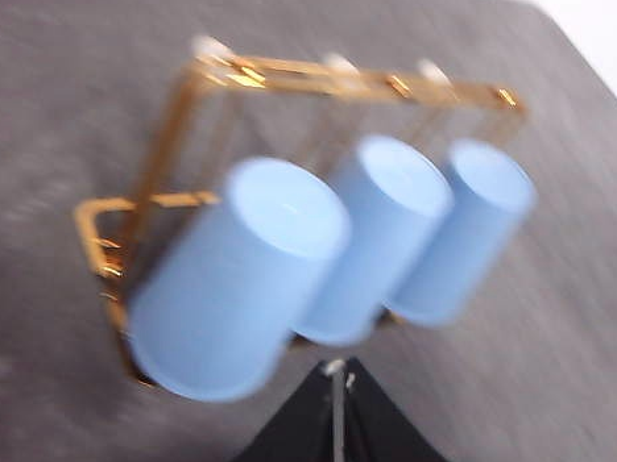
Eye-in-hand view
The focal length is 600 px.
| proximity winner the cups at 237,282 vs pixel 426,180 | The cups at 237,282 |
| pixel 485,202 minus pixel 264,194 depth | 7.9 cm |
| pixel 601,340 depth estimate | 55.8 cm |
| lens-to-pixel 154,71 distance | 50.3 cm |
| closer one (pixel 376,29, pixel 121,109) | Pixel 121,109 |
